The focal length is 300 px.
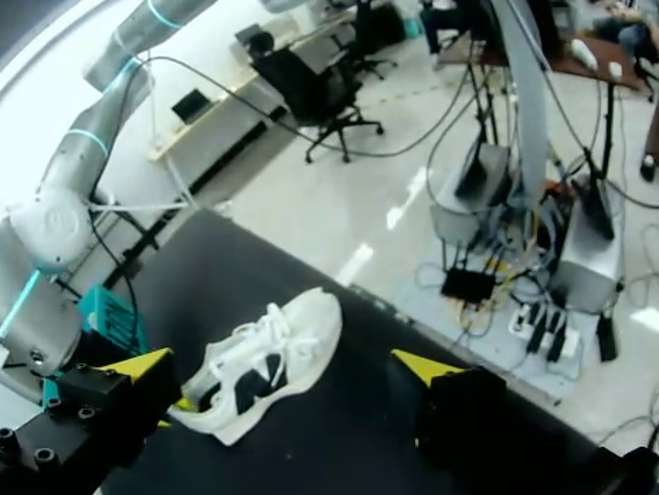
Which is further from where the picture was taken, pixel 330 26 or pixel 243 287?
pixel 330 26

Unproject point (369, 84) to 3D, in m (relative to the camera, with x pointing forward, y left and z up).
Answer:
(2.945, -0.494, 1.778)

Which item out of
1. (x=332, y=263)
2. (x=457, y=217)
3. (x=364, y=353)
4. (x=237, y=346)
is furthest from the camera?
(x=332, y=263)

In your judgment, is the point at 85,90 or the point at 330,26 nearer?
the point at 85,90

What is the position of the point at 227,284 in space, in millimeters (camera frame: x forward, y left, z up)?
(619, 219, -81)

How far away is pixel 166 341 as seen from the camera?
23.04 inches

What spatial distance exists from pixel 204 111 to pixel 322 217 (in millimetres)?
1606

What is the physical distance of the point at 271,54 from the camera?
1.538 metres

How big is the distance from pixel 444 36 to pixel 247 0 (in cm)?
242.7

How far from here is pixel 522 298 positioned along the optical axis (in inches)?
35.79

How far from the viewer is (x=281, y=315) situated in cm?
40.2

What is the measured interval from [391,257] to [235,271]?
972mm

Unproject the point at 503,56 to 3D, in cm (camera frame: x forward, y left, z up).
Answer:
(78.7, -66.9, 67.1)

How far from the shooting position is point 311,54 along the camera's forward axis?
315.8cm

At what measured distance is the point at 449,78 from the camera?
236.6cm

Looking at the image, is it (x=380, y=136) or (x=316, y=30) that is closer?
(x=380, y=136)

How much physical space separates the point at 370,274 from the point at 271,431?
112.9cm

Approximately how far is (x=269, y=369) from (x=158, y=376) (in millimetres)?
312

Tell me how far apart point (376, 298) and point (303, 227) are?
764mm

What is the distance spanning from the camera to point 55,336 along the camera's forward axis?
0.190m

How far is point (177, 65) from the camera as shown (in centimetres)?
238.7

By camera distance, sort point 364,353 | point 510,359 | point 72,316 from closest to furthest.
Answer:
point 72,316, point 364,353, point 510,359

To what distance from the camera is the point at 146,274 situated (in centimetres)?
83.7
